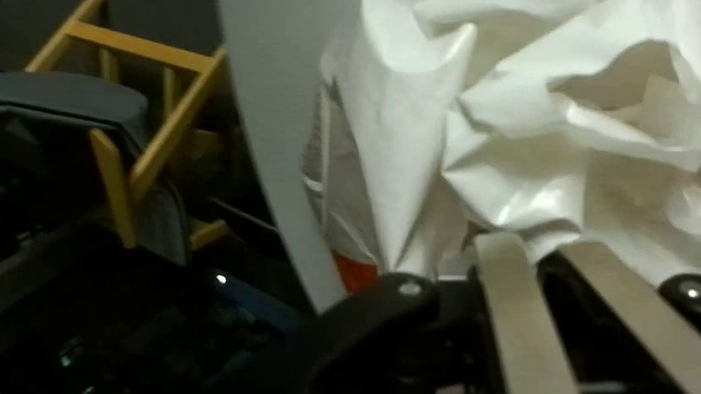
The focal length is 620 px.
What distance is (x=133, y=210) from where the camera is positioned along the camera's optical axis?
1740mm

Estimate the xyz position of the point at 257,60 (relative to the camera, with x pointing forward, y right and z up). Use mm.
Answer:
(362, -54, 80)

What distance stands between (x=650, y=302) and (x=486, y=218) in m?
0.047

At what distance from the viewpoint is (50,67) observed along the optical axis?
7.129 feet

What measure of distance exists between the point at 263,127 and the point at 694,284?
0.303 meters

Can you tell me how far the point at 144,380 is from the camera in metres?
2.617

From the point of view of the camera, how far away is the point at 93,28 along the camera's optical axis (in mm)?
2210

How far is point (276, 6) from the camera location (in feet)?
1.088

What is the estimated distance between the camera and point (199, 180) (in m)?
2.125

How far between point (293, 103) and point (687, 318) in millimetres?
279

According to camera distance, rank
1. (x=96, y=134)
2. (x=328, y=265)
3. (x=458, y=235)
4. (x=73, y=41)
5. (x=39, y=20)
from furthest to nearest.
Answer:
(x=39, y=20), (x=73, y=41), (x=96, y=134), (x=328, y=265), (x=458, y=235)

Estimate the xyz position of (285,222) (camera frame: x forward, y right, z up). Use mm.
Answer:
(426, -44, -17)

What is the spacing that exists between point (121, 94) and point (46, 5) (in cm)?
88.8

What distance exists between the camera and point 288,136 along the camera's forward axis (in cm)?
38.0

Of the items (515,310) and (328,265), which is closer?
(515,310)

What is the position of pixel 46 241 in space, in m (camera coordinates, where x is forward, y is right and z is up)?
(2.465, -1.156, -0.167)

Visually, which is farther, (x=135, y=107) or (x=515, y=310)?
(x=135, y=107)

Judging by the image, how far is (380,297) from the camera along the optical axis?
0.117 meters

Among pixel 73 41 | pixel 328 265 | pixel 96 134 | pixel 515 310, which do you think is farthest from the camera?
pixel 73 41

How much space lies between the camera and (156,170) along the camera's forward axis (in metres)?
1.804

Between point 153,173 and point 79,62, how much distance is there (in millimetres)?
752

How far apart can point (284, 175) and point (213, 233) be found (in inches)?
70.73

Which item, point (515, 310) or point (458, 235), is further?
point (458, 235)
